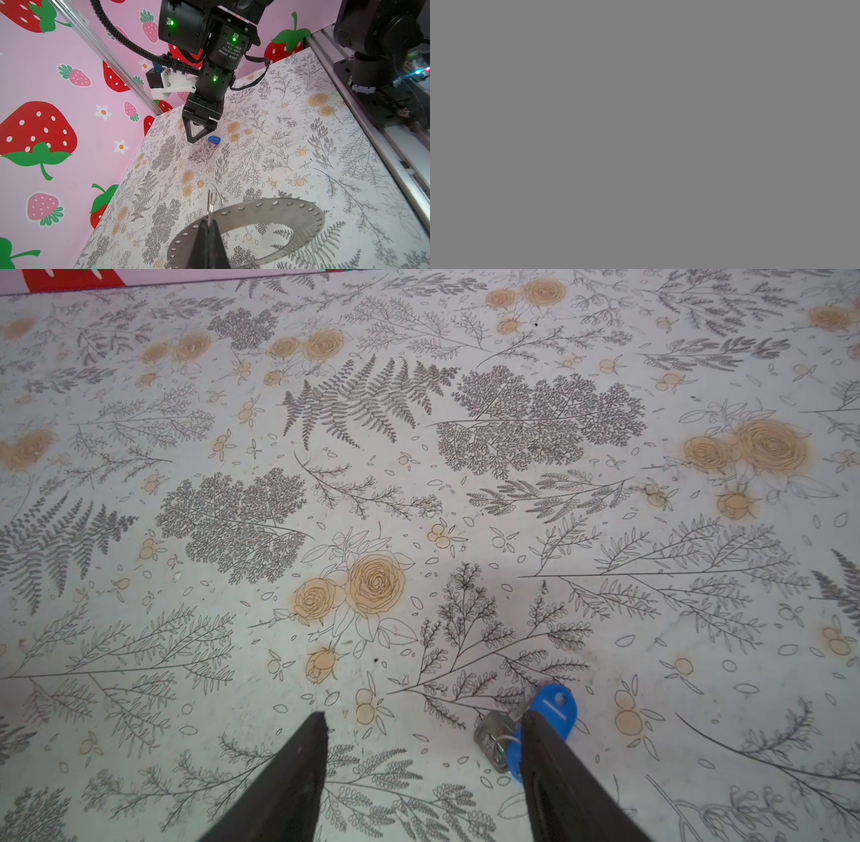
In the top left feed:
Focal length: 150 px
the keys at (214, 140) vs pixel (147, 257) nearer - Pixel (147, 257).
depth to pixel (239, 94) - 51.2 centimetres.
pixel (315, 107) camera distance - 32.6 centimetres.
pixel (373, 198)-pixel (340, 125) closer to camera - Pixel (373, 198).
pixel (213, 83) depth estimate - 24.6 centimetres.
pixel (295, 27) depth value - 48.5 centimetres.
